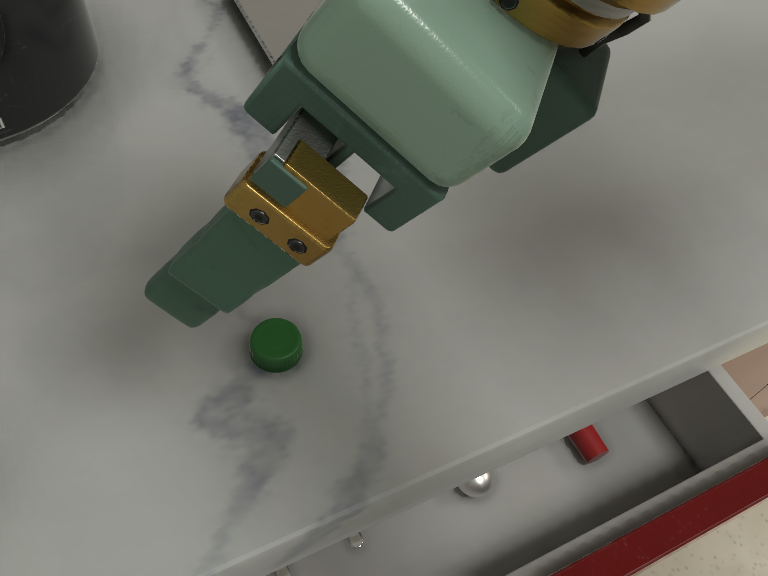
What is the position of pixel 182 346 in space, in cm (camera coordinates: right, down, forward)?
(-10.2, 3.0, 34.6)

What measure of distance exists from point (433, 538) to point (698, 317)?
0.711 feet

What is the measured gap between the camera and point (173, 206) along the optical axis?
39.8cm

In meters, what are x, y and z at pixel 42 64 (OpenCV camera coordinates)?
(-0.195, -0.128, 0.392)

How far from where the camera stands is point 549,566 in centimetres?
37.4

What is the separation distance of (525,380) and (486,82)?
0.247 metres

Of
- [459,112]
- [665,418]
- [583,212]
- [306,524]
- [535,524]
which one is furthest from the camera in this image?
[665,418]

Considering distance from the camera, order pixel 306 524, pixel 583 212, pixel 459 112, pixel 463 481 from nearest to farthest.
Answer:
1. pixel 459 112
2. pixel 306 524
3. pixel 463 481
4. pixel 583 212

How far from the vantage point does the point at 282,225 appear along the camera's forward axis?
0.155 meters

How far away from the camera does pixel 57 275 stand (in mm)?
362

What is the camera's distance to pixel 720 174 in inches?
18.40

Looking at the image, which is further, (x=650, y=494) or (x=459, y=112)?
(x=650, y=494)

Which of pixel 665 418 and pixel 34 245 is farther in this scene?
pixel 665 418

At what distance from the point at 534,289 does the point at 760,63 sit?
0.326 meters

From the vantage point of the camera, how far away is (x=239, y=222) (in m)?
0.162

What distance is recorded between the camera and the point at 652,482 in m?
0.490

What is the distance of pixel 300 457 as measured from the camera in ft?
1.045

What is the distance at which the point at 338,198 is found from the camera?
5.85 inches

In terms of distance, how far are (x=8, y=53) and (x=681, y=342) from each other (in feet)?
1.317

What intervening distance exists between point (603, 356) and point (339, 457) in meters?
0.154

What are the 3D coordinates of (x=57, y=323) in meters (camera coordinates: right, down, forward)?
(-0.165, 0.018, 0.346)

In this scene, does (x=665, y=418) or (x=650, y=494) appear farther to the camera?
(x=665, y=418)

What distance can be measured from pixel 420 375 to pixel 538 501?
182 mm
